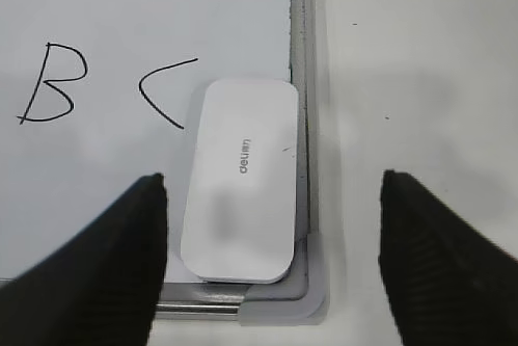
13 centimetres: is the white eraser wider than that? nope
